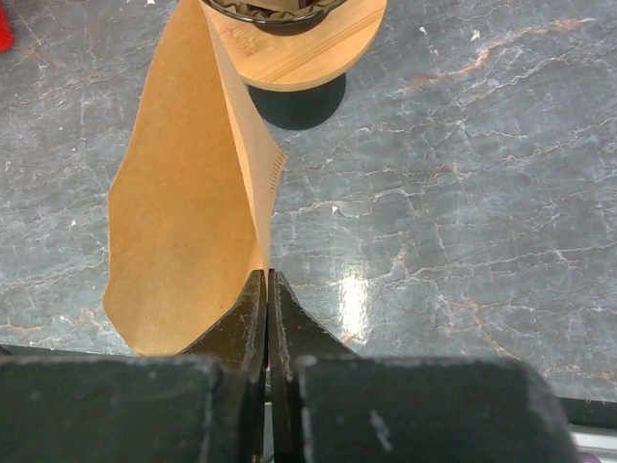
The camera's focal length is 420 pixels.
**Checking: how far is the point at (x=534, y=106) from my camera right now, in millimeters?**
388 mm

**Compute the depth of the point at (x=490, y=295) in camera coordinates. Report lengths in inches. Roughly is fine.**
15 in

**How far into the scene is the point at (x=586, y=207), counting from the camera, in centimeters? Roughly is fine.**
38 cm

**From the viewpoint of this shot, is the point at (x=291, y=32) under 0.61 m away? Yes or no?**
yes

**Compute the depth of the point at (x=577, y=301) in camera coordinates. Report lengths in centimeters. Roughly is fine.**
38 cm

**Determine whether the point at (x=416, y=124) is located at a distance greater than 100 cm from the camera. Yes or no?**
no

